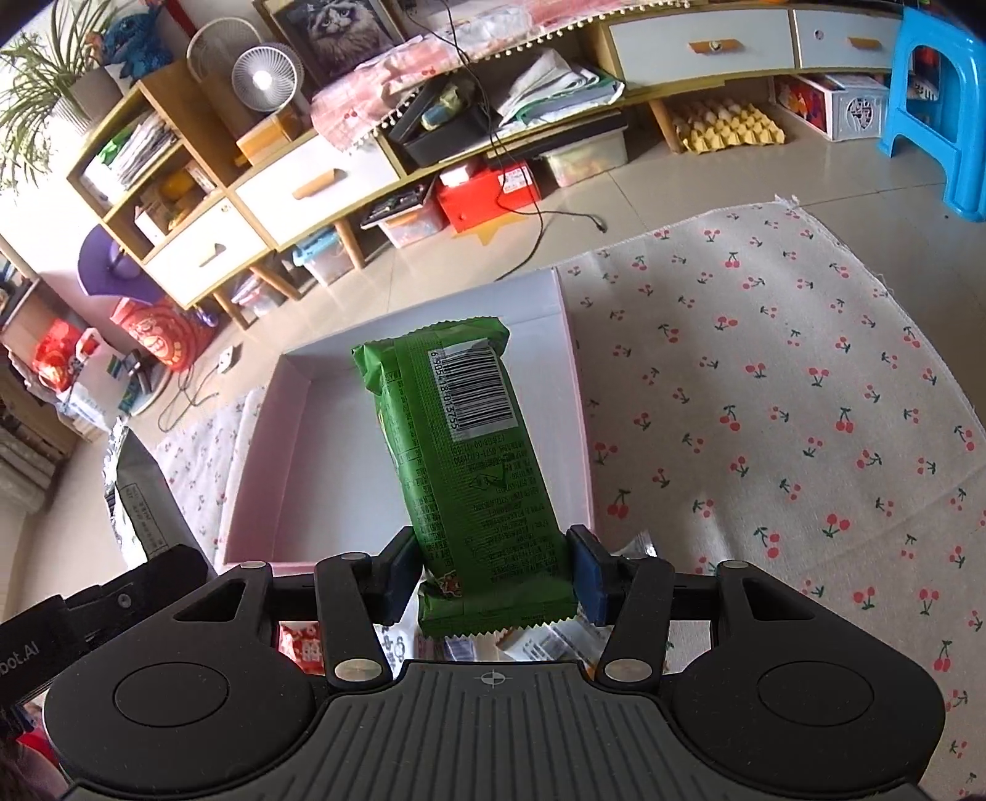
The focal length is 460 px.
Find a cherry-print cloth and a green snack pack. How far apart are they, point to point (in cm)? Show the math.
Cherry-print cloth: at (802, 395), depth ≈ 23.8 cm
Green snack pack: at (469, 456), depth ≈ 12.1 cm
Gap in the image plane ≈ 19.7 cm
Depth gap = 23.8 - 12.1 = 11.7 cm
Distance = sqrt(gap in the image plane^2 + depth gap^2) = sqrt(19.7^2 + 11.7^2) = 22.9 cm
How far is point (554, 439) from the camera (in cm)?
29.0
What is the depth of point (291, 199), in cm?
91.6
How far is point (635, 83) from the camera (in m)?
0.758
